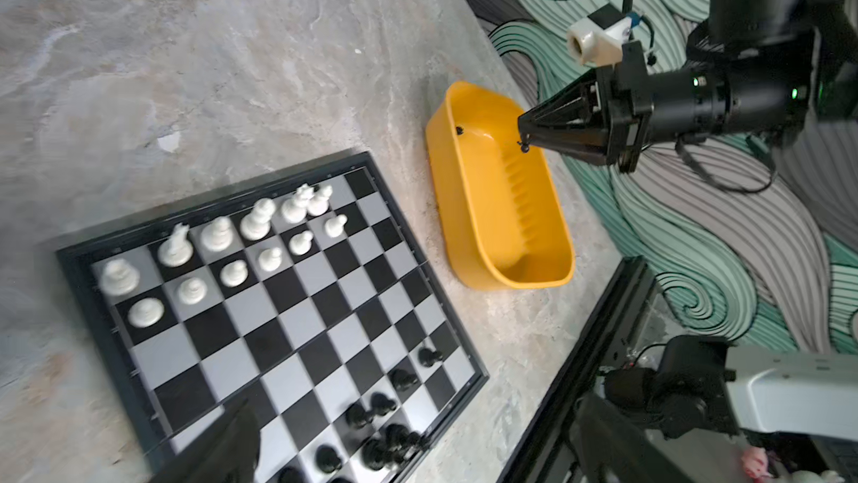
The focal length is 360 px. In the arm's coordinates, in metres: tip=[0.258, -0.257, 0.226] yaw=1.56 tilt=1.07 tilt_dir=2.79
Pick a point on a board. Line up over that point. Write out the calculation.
Board: at (295, 341)
Spot straight below the gripper: (251, 420)
Gap right in the picture ≈ 0.017 m
Gap up in the picture ≈ 0.048 m
Picture right, in the arm's axes = (cos(yaw), sin(yaw)) = (cos(1.56), sin(1.56)) = (0.011, 1.000)
Picture up, in the arm's axes = (-sin(yaw), cos(yaw)) = (-1.000, 0.011)
Move = gap right · picture right + gap up · picture up = 0.017 · (0.011, 1.000) + 0.048 · (-1.000, 0.011) = (-0.048, 0.018) m
Goal = tip + move = (0.258, -0.257) + (-0.048, 0.018) = (0.210, -0.239) m
Distance to move = √((-0.048)² + 0.018²) = 0.051 m
Lined up before moving (within 0.02 m)? 0.051 ≥ 0.02, so no
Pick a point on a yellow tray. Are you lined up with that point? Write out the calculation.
Yellow tray: at (505, 228)
Spot straight below the gripper: (251, 420)
Gap right in the picture ≈ 0.281 m
Gap up in the picture ≈ 0.209 m
Picture right, in the arm's axes = (cos(yaw), sin(yaw)) = (cos(1.56), sin(1.56)) = (0.011, 1.000)
Picture up, in the arm's axes = (-sin(yaw), cos(yaw)) = (-1.000, 0.011)
Move = gap right · picture right + gap up · picture up = 0.281 · (0.011, 1.000) + 0.209 · (-1.000, 0.011) = (-0.206, 0.283) m
Goal = tip + move = (0.258, -0.257) + (-0.206, 0.283) = (0.052, 0.026) m
Distance to move = √((-0.206)² + 0.283²) = 0.350 m
Lined up (within 0.02 m)? 0.350 ≥ 0.02, so no
